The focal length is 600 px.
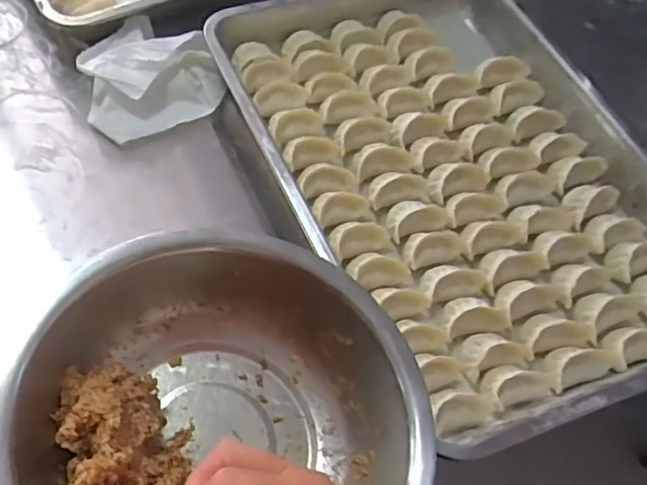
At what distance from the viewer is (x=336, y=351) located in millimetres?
462

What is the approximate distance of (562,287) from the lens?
0.553 m

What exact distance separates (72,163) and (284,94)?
8.70 inches

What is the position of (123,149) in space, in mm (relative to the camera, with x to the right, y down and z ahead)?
(-198, -89, 575)

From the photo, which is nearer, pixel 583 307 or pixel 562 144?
pixel 583 307

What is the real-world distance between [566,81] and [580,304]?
9.80 inches

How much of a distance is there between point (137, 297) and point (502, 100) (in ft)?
1.437

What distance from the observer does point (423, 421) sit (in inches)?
15.94

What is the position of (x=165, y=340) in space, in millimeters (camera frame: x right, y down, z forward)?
(-131, 81, 467)

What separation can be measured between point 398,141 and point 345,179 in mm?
73

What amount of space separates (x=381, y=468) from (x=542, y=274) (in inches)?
9.80

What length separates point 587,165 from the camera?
0.628 metres

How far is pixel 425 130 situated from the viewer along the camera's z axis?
0.652 metres

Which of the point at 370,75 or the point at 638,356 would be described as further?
the point at 370,75

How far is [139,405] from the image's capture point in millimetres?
403

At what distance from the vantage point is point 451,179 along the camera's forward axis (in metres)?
0.597

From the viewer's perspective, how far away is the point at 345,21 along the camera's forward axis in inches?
26.94

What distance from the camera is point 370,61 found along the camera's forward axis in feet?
2.168

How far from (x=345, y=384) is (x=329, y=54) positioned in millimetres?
362

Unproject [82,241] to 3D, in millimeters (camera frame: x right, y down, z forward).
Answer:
(-218, -1, 510)
